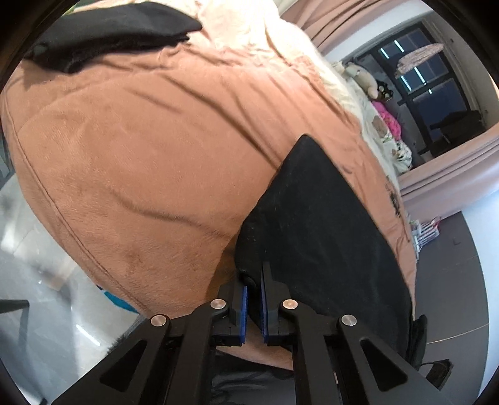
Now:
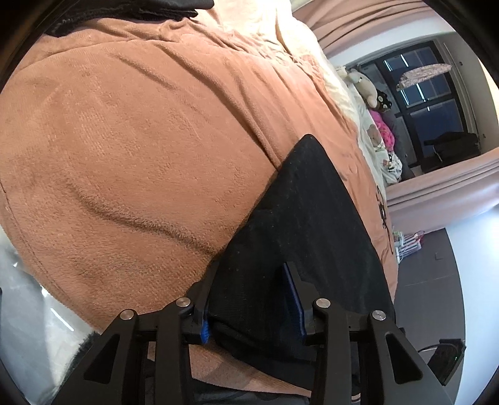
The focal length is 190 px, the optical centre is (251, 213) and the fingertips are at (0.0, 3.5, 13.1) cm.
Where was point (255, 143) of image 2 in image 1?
[254, 149]
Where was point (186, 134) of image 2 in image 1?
[194, 149]
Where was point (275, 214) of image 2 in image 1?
[273, 205]
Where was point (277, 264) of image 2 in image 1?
[281, 250]
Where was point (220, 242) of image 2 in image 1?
[229, 228]
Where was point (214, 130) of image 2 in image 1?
[217, 143]
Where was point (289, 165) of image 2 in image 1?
[288, 164]
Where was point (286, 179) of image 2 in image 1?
[285, 176]
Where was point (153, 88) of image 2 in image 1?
[164, 113]
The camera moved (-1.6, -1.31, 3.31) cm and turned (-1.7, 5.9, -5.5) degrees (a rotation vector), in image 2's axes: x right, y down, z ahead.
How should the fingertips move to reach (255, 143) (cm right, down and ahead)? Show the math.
In image 1: (254, 149)
Lens distortion: small
With the camera's turn undone = (254, 149) rotated by (1.7, -5.9, 5.5) degrees = (241, 142)
Disparity in x = 241 - 255 = -14 px
Pixels from centre = 241 - 251 = -10 px
Depth = (focal length × move right - pixels from centre × move ahead) / disparity = (190 × (-1.6) - (-10) × 3.31) / (-14) = (-304 - (-33.1)) / (-14) = -270.9 / (-14) = 19.3 cm
Right of the camera ≈ 0.4 cm
Down from the camera ≈ -7.5 cm
From the fingertips = (right, down, depth) - fingertips = (0.4, -7.5, 19.3) - (0.0, 3.5, 13.1) = (0.4, -11.0, 6.2) cm
Is that point where the fingertips would close? no
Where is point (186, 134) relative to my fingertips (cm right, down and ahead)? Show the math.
In image 1: (194, 149)
Lens distortion: too large to triangulate
Depth ≈ 13.1 cm
Right of the camera ≈ -5.1 cm
Down from the camera ≈ -6.1 cm
From the fingertips = (right, down, depth) - fingertips = (-5.1, -6.1, 13.1) - (0.0, 3.5, 13.1) = (-5.1, -9.6, 0.0) cm
Is that point where the fingertips would close? no
